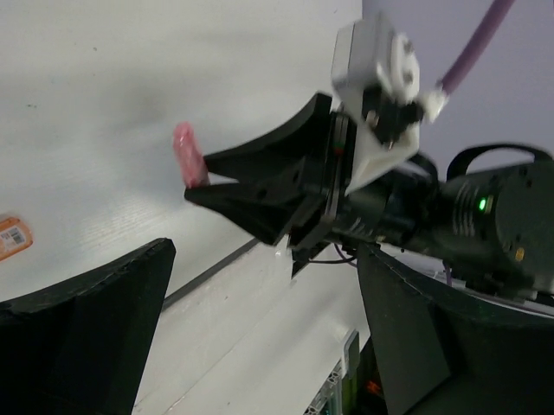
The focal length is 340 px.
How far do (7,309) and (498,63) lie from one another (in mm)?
817

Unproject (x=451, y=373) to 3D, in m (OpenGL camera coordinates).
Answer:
(0.036, -0.033, -0.069)

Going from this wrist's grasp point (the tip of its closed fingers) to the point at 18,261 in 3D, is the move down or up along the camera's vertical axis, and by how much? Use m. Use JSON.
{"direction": "down", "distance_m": 0.026}

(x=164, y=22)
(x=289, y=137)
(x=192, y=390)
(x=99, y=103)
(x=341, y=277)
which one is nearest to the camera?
(x=289, y=137)

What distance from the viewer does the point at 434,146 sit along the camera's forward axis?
0.778 meters

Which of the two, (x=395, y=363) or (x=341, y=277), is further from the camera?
(x=341, y=277)

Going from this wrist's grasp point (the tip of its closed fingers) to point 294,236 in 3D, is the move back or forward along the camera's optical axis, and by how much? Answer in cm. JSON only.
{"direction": "forward", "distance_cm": 10.5}

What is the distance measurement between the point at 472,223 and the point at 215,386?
48.5 centimetres

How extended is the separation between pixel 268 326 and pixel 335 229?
1.471 ft

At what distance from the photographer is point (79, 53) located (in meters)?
0.295

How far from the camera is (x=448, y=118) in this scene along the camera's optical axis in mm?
738

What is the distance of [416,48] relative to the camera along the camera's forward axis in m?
0.721

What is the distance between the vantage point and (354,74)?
0.148 m

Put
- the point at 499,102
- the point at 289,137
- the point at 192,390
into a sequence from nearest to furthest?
1. the point at 289,137
2. the point at 192,390
3. the point at 499,102

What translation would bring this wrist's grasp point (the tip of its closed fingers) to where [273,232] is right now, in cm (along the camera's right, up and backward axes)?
(0.4, 0.1, -10.5)

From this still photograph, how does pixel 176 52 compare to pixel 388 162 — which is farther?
pixel 176 52

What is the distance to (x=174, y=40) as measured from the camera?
36.8 centimetres

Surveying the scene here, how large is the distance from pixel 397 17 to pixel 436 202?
669mm

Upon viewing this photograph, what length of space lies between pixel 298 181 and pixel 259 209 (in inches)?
2.53

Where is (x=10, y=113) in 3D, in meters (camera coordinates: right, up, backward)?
(-0.208, 0.076, -0.263)

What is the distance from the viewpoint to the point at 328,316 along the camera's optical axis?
835 mm

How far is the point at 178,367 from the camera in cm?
44.8

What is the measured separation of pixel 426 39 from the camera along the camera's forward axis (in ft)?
2.315

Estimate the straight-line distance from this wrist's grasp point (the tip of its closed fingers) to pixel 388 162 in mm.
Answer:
81

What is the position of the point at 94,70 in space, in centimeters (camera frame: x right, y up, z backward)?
(-16.6, 12.8, -30.7)

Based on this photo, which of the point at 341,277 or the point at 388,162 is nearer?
the point at 388,162

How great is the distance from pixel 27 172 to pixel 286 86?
1.262 ft
